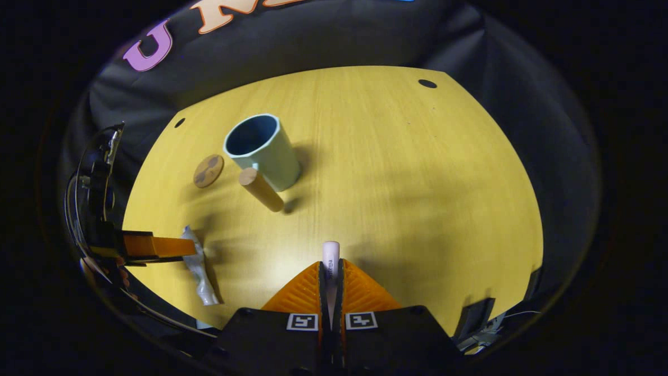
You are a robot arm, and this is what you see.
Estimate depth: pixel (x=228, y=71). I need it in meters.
0.411 m.
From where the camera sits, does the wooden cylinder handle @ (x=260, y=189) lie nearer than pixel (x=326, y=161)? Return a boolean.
True
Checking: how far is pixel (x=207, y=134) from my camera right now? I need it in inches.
14.5 in.
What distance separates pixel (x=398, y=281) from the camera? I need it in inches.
7.1 in.
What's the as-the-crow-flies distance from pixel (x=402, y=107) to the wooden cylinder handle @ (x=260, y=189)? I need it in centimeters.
33.0 cm.
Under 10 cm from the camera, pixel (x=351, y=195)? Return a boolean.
False
